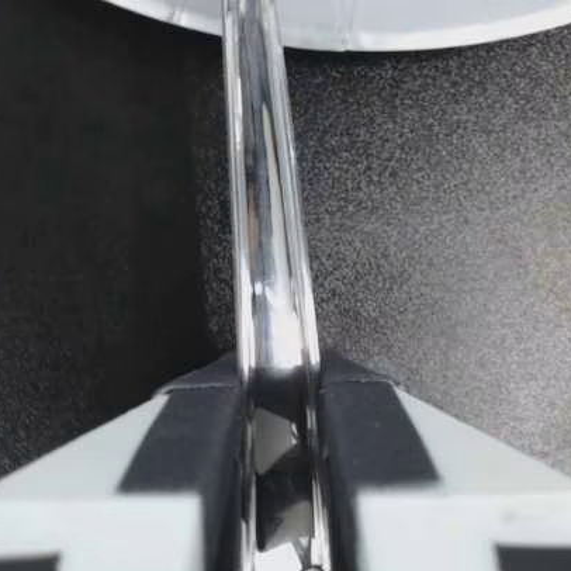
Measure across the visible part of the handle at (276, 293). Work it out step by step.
Actual size: about 1.1 cm
Edges: (235, 295), (313, 293)
Size in pixels = sqrt((313 - 235)^2 + (295 - 293)^2) = 78 px
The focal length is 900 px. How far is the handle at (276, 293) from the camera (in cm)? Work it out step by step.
Distance from the camera = focal length * actual size / size in pixels = 900 * 1.1 / 78 = 12.7 cm
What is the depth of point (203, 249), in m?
0.17
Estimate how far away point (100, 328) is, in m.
0.17
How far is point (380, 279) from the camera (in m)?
0.17
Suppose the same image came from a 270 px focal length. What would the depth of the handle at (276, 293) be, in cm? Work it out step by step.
Distance from the camera = focal length * actual size / size in pixels = 270 * 1.1 / 78 = 3.8 cm
